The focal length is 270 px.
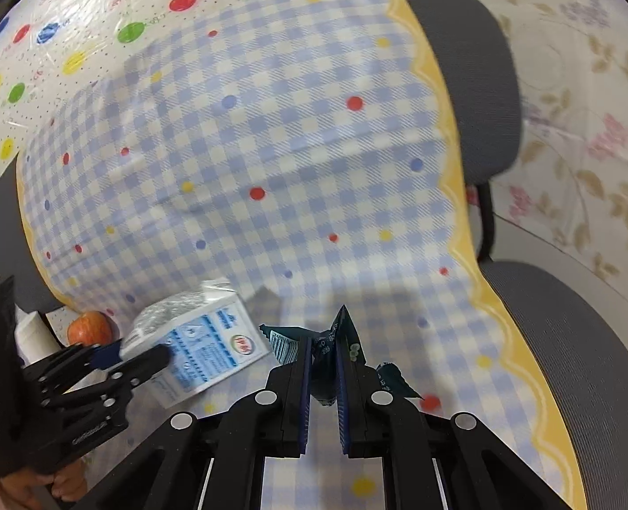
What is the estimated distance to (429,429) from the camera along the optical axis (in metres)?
0.062

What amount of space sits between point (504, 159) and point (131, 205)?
1.384 ft

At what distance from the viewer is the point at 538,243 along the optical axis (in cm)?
34.9

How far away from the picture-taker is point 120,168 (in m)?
0.236

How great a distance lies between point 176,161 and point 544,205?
508 mm

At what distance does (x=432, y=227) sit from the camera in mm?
277

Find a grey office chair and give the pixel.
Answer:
(584,374)

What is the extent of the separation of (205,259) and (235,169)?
108mm

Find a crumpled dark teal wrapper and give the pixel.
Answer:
(287, 345)

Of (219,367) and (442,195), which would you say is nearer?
(219,367)

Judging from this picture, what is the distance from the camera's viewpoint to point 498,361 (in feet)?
0.567

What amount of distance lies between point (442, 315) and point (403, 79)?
23.4 centimetres

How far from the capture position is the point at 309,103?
232 mm

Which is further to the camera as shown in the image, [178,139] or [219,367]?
[178,139]

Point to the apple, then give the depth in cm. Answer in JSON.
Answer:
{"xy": [88, 327], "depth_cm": 28.9}

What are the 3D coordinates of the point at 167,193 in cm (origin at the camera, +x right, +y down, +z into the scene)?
(-15.6, -6.9, 25.9)

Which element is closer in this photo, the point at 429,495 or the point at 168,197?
the point at 429,495

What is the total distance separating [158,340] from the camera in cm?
18.6

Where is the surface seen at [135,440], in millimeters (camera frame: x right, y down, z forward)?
(-170, 166, 168)

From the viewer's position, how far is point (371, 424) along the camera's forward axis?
0.067 metres
